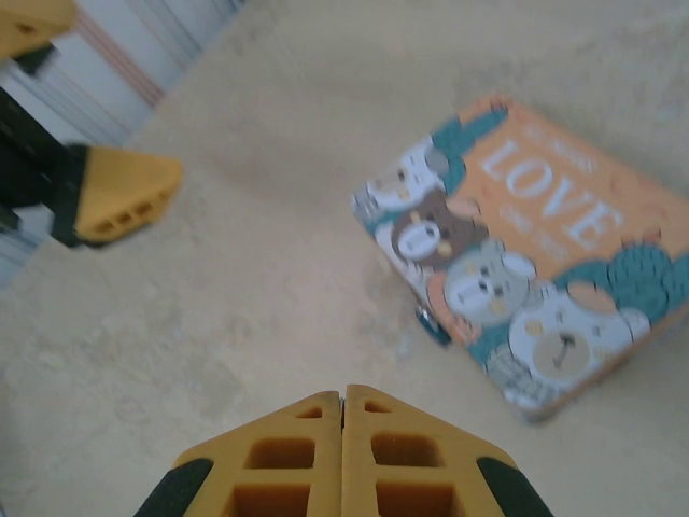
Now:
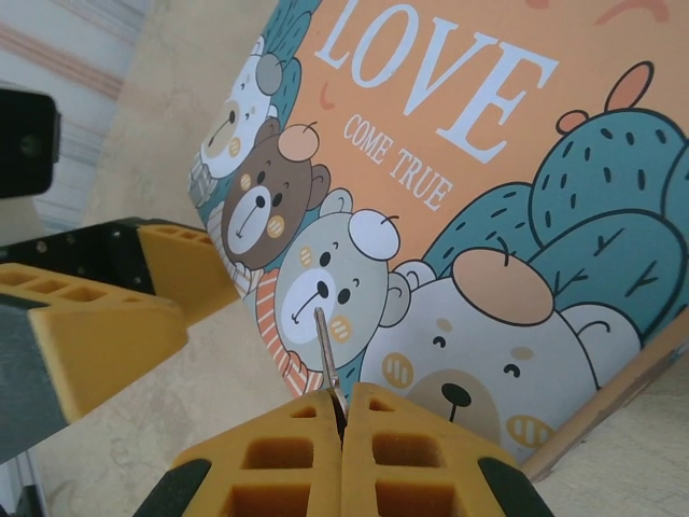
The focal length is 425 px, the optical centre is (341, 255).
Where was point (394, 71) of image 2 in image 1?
[535, 192]
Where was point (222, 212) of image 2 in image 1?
[391, 231]
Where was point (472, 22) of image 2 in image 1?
[582, 186]
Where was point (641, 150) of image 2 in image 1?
[654, 260]
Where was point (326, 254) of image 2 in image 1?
[485, 269]
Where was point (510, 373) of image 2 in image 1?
[595, 334]
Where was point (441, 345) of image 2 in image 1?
[560, 318]
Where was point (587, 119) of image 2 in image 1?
[634, 242]
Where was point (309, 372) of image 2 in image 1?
[471, 326]
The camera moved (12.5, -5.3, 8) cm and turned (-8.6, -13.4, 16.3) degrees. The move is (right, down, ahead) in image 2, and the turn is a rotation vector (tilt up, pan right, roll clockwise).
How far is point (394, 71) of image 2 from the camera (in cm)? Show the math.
Same point in image 1: (535, 192)
Lens distortion: small
With the camera's turn undone = (535, 192) rotated by (8.6, 13.4, -16.3) degrees = (642, 31)
Disparity in x = 642 - 394 = 248 px
Pixels from centre = 642 - 341 = 301 px
Depth = (focal length * move right - pixels from centre * move ahead) / disparity = (425 * 12.5 - 301 * 8) / 248 = (5312.5 - 2408) / 248 = 2904.5 / 248 = 11.7 cm
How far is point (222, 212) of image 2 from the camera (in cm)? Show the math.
Same point in image 1: (391, 231)
Lens distortion: small
With the camera's turn undone = (391, 231) rotated by (8.6, 13.4, -16.3) degrees = (479, 134)
Disparity in x = 479 - 222 = 257 px
Pixels from centre = 479 - 341 = 138 px
Depth = (focal length * move right - pixels from centre * move ahead) / disparity = (425 * 12.5 - 138 * 8) / 257 = (5312.5 - 1104) / 257 = 4208.5 / 257 = 16.4 cm
